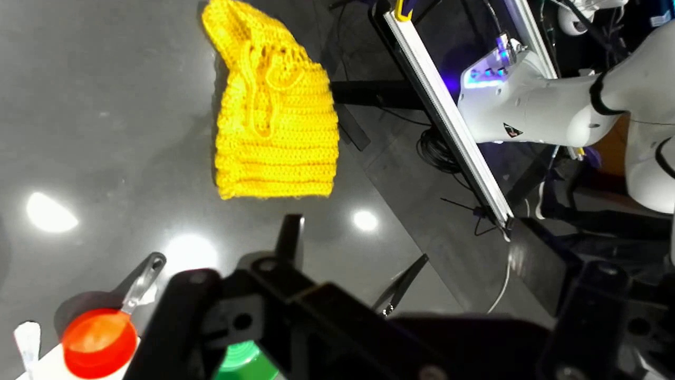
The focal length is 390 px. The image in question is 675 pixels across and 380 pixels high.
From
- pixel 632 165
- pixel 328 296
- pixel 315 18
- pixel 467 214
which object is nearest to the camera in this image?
pixel 328 296

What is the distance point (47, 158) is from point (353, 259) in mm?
424

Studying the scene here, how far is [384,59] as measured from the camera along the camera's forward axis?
67.17 inches

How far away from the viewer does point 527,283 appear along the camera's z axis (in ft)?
0.48

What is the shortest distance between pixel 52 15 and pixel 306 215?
0.37 metres

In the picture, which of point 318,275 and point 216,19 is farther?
point 318,275

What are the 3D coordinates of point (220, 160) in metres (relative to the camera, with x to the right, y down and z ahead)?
(-0.147, -0.037, 0.482)

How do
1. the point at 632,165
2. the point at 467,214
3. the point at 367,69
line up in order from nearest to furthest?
the point at 632,165
the point at 367,69
the point at 467,214

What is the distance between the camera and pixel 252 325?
0.376ft

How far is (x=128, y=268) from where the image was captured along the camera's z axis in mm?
473

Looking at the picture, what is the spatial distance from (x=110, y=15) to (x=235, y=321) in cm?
43.9

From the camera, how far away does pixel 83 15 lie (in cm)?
40.8

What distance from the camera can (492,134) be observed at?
29.49 inches

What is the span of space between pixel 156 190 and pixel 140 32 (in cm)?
18.2

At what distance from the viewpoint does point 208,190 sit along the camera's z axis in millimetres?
501

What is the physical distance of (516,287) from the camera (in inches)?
98.86

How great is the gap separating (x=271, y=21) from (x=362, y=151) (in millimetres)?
1296

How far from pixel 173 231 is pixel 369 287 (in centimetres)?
32.9

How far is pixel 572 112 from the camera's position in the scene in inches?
23.27

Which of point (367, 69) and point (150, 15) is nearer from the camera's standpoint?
point (150, 15)

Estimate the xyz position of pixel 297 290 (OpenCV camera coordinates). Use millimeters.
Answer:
(-10, 26, 100)

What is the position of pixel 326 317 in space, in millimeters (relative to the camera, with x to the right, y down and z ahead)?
(-3, 28, 86)

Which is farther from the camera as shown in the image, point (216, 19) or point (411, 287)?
point (411, 287)
